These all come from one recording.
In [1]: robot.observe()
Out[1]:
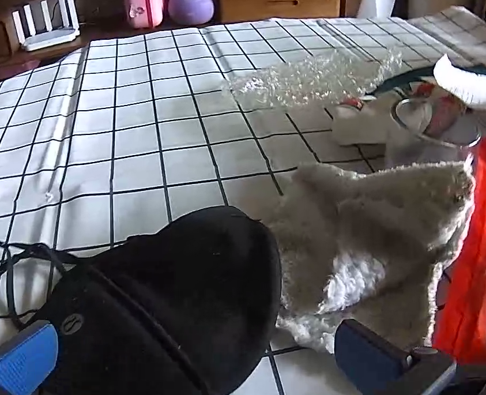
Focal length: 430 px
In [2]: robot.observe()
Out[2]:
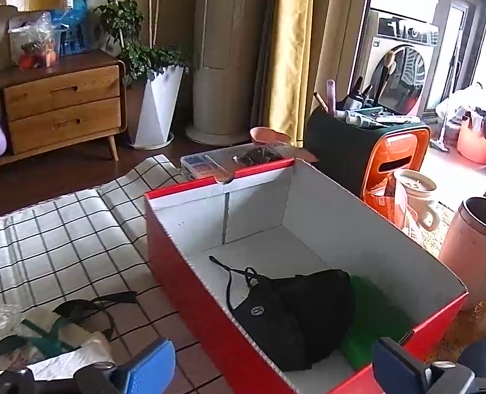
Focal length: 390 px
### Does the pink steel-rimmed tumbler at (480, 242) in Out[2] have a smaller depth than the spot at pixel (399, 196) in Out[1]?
no

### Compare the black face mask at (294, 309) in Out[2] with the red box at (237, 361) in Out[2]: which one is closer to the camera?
the red box

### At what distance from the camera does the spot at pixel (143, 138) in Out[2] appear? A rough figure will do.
1844 mm

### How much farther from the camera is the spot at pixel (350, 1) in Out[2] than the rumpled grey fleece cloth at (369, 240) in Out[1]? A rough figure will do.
1334 mm

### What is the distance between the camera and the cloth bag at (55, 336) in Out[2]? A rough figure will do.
309 mm

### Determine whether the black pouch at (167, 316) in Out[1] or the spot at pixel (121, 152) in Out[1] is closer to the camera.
the black pouch at (167, 316) in Out[1]

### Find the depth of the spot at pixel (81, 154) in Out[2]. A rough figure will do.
1778 mm

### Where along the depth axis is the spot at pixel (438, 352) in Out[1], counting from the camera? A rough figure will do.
95 mm

